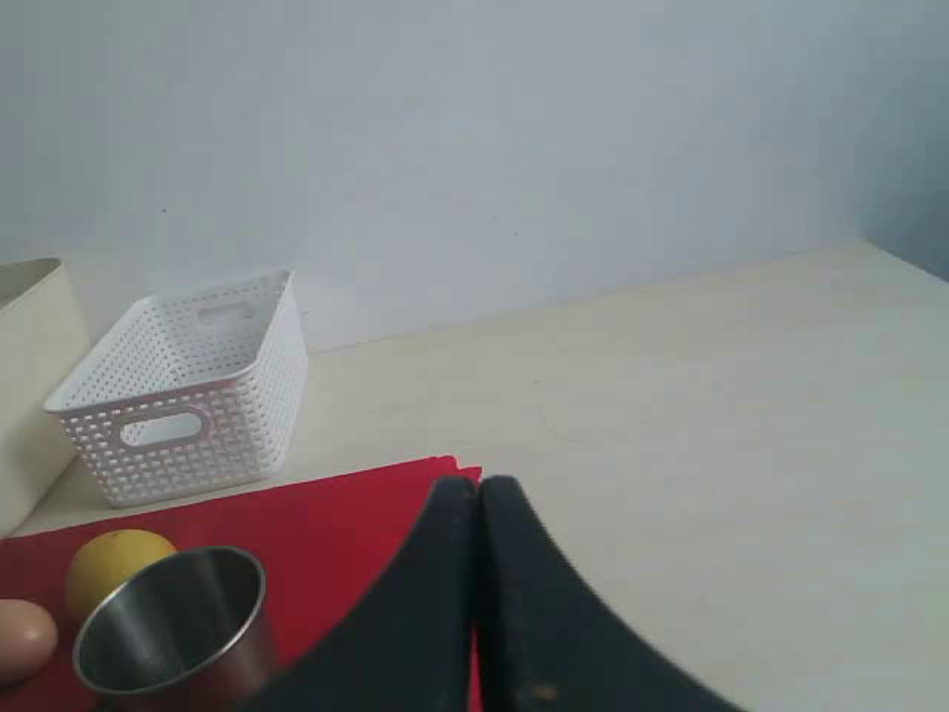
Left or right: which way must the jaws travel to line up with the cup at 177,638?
The cup at 177,638? left.

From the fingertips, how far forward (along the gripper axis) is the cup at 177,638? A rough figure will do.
I'd say 17 cm.

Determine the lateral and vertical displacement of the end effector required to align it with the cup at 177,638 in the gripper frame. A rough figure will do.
The gripper should go 13 cm to the left and 18 cm down.

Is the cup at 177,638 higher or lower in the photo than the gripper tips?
The cup at 177,638 is lower in the photo.

